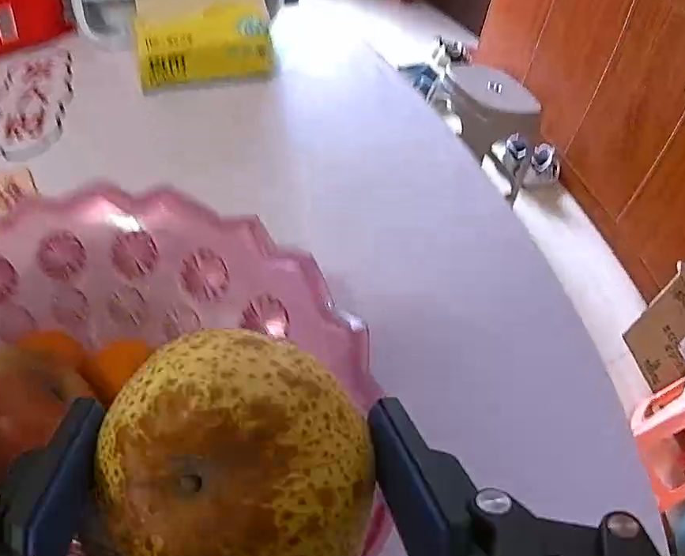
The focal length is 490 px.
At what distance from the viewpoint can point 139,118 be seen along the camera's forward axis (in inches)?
15.27

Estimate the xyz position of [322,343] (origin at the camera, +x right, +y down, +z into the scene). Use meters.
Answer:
(-0.009, 0.030, 0.220)

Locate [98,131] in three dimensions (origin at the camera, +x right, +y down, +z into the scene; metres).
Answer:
(-0.208, -0.130, 0.368)

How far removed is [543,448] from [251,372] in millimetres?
250

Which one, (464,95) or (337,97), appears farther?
(464,95)

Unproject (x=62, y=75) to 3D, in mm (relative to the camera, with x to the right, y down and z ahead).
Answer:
(-287, -221, 418)

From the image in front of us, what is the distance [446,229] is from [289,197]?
124 mm

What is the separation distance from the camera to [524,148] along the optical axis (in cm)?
149.0

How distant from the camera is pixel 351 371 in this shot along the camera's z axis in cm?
20.8

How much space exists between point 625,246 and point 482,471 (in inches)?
62.14

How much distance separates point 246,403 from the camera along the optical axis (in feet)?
0.290

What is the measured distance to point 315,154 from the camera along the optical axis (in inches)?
15.64

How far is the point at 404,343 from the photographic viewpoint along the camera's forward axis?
300 millimetres

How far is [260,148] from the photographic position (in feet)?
1.274

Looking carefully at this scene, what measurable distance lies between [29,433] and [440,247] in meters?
0.295

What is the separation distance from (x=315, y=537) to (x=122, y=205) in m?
0.212

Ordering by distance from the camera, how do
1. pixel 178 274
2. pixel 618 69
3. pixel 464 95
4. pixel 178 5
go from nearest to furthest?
pixel 178 274 < pixel 178 5 < pixel 464 95 < pixel 618 69

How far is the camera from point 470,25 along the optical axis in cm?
259.1

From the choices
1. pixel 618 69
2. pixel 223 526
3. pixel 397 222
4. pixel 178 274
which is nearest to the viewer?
pixel 223 526

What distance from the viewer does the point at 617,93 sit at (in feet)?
4.583

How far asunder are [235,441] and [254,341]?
0.078 feet

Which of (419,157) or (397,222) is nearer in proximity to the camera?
(397,222)

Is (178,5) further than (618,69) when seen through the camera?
No
